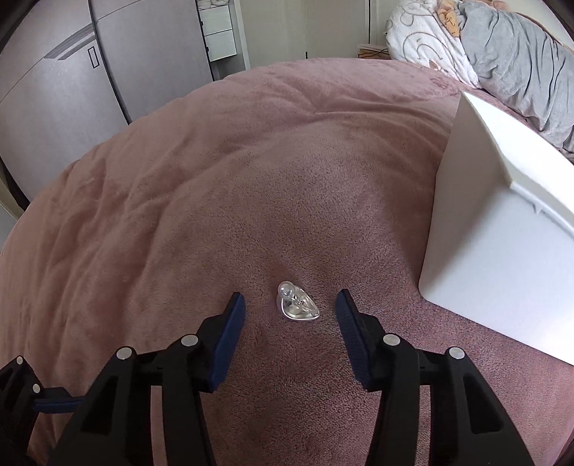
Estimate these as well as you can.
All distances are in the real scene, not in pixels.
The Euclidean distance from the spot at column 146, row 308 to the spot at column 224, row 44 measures 1.628 m.
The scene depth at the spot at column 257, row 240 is 0.149 m.
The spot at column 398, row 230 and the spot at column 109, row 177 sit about 0.303 m from each other.
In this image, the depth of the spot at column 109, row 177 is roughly 0.207 m.
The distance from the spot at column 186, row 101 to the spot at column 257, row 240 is 0.263 m.
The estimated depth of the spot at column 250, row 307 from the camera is 0.127 m.
